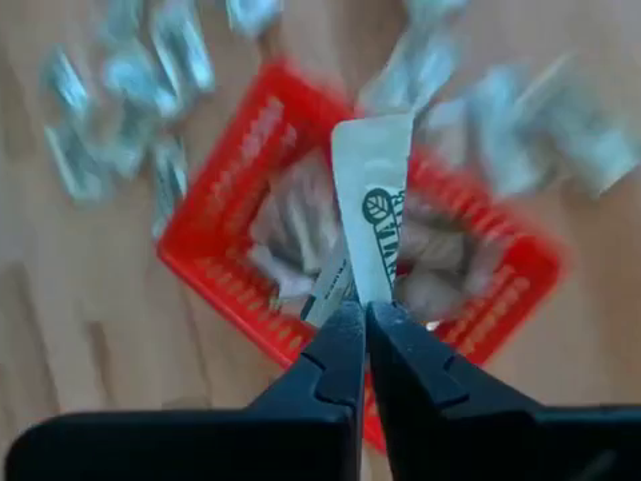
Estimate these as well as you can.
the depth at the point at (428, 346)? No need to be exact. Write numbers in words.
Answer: eight centimetres
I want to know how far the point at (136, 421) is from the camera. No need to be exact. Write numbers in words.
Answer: four centimetres
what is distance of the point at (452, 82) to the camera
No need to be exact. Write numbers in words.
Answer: twenty-two centimetres
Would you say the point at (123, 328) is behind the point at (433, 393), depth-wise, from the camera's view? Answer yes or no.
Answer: yes
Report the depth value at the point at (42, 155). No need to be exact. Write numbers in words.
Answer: thirty centimetres
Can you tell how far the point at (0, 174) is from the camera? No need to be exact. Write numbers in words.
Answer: thirty-one centimetres
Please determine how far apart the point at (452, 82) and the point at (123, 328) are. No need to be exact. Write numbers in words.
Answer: twenty-five centimetres
